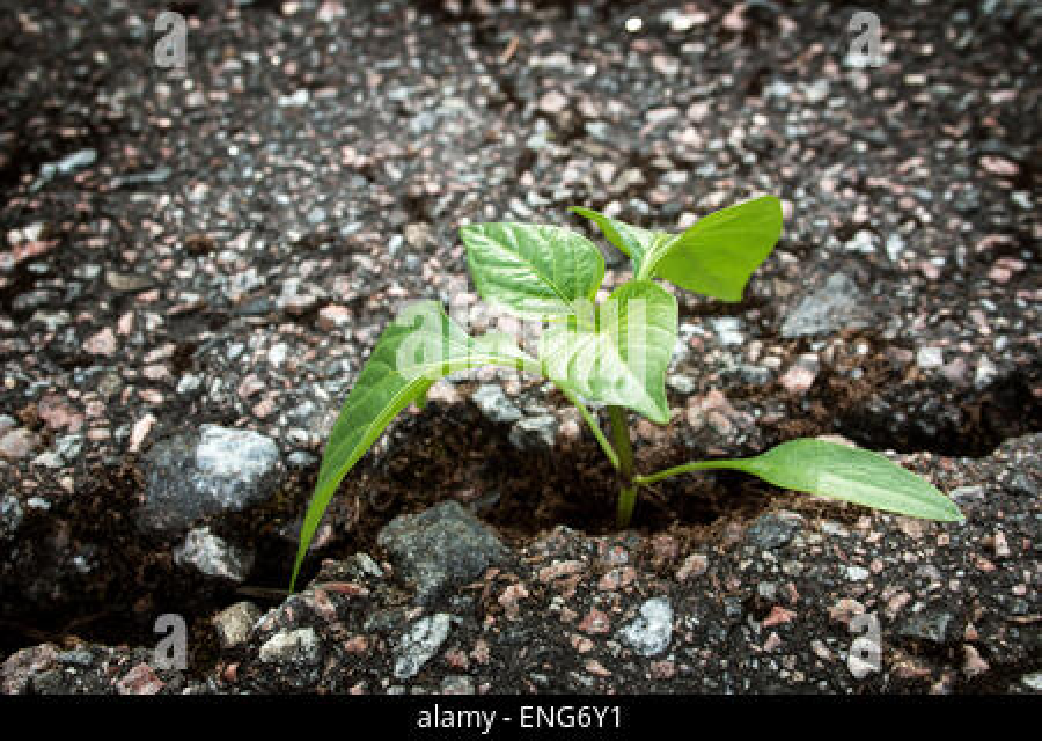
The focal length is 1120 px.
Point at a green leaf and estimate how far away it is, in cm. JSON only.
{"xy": [397, 390], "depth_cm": 13.7}
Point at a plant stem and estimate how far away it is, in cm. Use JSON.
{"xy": [624, 466], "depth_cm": 15.6}
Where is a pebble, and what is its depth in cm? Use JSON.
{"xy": [207, 475], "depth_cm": 16.7}
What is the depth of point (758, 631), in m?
0.14
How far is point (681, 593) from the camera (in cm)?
14.9
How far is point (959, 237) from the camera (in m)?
0.19
